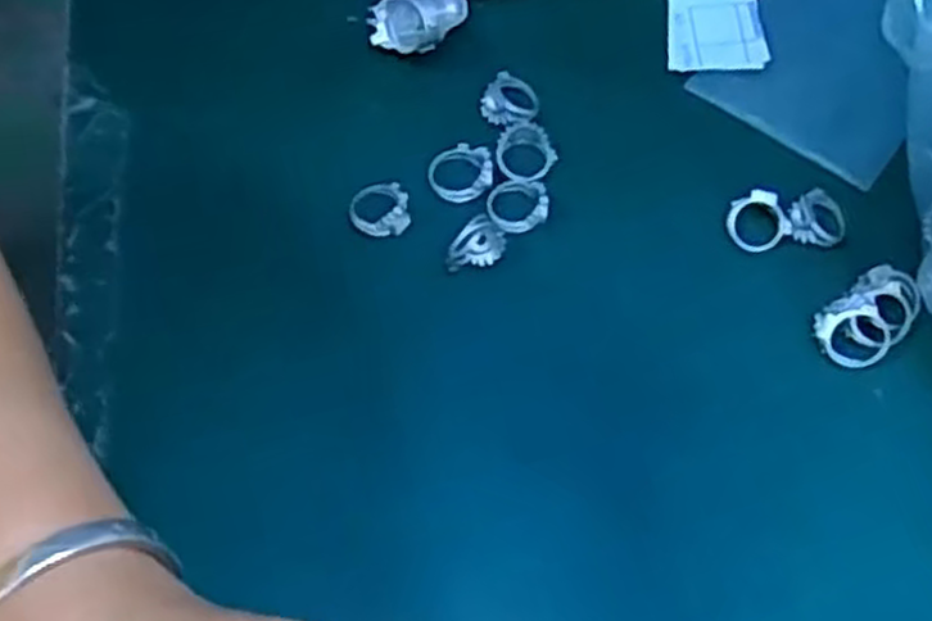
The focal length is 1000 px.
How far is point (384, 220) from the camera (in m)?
0.358
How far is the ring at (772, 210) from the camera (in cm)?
36.1
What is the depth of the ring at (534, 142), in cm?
37.3
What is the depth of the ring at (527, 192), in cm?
36.3
